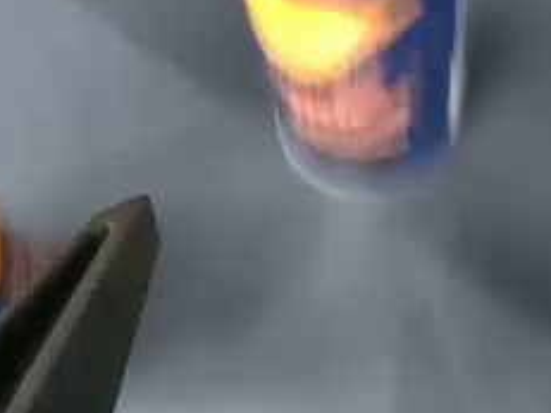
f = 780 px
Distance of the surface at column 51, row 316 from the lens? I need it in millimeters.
101 millimeters
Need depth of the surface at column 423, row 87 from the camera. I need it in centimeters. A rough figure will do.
22 centimeters
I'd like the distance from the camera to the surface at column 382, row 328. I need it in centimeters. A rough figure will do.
25 centimeters
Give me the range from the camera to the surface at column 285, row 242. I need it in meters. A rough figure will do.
0.26 meters
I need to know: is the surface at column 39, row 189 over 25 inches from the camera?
No
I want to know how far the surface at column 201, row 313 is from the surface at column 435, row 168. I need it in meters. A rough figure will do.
0.09 meters
